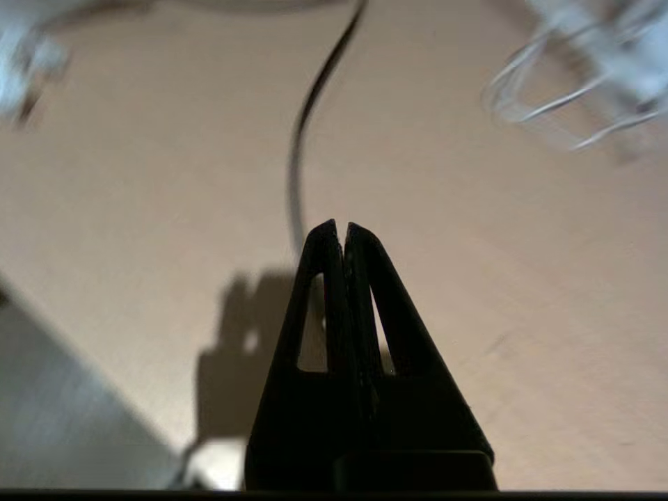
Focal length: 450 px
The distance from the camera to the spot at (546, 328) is thirty centimetres.
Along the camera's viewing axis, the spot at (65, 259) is twenty-six centimetres out.
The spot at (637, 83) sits forty-one centimetres from the camera.
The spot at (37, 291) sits twenty-five centimetres from the camera.
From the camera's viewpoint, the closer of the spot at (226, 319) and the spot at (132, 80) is the spot at (226, 319).
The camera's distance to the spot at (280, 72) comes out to thirty-six centimetres.
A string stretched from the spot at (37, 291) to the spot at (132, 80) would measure seventeen centimetres.
